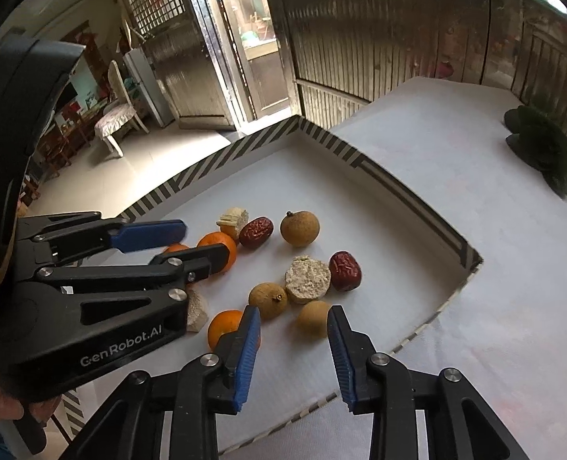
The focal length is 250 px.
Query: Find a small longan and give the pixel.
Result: [314, 318]
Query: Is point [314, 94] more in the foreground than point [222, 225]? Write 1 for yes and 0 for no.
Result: 0
